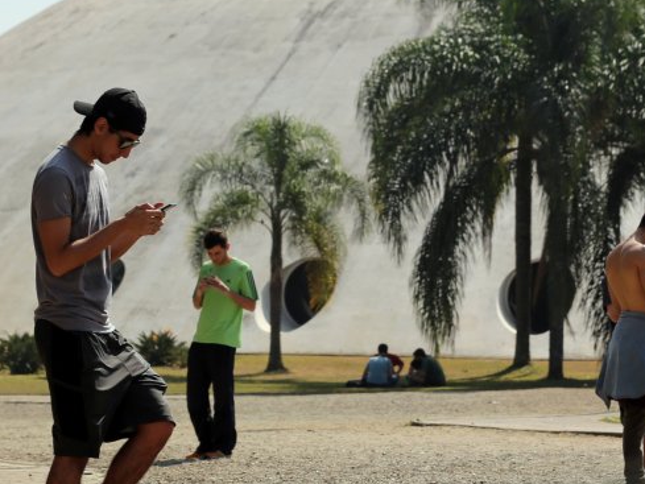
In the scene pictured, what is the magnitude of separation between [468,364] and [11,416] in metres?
15.9

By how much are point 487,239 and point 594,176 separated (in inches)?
82.4

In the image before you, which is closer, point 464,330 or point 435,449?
point 435,449

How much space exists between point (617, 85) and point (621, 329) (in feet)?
63.5

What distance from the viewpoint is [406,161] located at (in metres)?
28.8

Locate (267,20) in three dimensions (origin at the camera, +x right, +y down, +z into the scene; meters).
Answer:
(-1.55, -6.18, 49.72)

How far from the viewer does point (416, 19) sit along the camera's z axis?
47.2 meters

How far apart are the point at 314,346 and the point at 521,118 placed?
10.8m

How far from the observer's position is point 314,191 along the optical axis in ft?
111

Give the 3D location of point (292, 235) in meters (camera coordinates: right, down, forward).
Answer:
(-0.58, -0.13, 34.13)

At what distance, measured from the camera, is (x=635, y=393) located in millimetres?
10053

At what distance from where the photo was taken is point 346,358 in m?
37.3

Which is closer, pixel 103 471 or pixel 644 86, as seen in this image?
pixel 103 471

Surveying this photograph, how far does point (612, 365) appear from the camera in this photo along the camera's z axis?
10153mm

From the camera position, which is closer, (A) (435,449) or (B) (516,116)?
(A) (435,449)

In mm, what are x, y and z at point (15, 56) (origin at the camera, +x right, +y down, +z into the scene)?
(-9478, -5736, 54992)

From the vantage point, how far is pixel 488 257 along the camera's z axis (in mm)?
30780

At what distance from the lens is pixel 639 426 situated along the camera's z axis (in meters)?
10.1

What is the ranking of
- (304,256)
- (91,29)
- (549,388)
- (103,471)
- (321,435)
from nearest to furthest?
(103,471)
(321,435)
(549,388)
(304,256)
(91,29)

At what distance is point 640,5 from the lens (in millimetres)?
30294

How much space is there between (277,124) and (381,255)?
8.94m

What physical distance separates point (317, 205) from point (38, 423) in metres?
15.4

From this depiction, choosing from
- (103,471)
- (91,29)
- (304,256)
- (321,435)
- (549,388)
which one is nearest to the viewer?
(103,471)
